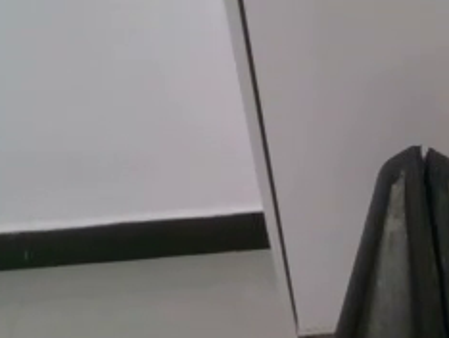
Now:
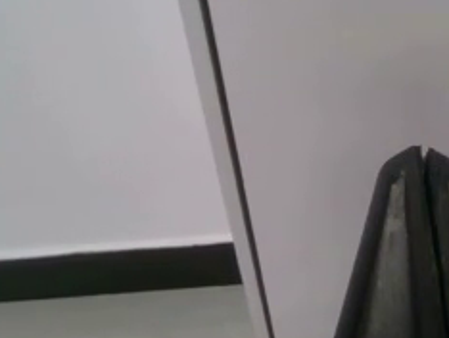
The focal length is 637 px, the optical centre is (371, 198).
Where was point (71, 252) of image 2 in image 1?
[118, 222]
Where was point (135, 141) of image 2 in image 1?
[174, 127]
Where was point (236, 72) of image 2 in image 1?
[274, 67]
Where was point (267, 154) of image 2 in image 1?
[293, 124]
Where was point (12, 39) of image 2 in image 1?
[80, 46]
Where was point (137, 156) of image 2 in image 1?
[175, 140]
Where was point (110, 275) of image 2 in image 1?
[149, 241]
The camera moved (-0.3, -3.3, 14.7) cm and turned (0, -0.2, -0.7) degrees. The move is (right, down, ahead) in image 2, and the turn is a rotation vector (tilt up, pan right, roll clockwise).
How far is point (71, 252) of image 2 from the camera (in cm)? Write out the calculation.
In image 1: (118, 222)
Lens distortion: small
Without the rotation = (118, 222) rotated by (0, 0.2, 0.7) degrees = (120, 219)
Shift in x = 120 − 71 = 49 px
Pixels from centre = 120 − 371 = -251 px
Depth = (focal length × move right − pixels from centre × move ahead) / shift = (637 × (-0.3) − (-251) × 14.7) / 49 = (-191.1 − (-3689.7)) / 49 = 3498.6 / 49 = 71.4 cm
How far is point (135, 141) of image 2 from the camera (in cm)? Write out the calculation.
In image 1: (174, 127)
Lens distortion: small
Without the rotation = (174, 127) rotated by (0, 0.2, 0.7) degrees = (177, 125)
Shift in x = 177 − 135 = 42 px
Pixels from centre = 177 − 371 = -194 px
Depth = (focal length × move right − pixels from centre × move ahead) / shift = (637 × (-0.3) − (-194) × 14.7) / 42 = (-191.1 − (-2851.8)) / 42 = 2660.7 / 42 = 63.3 cm
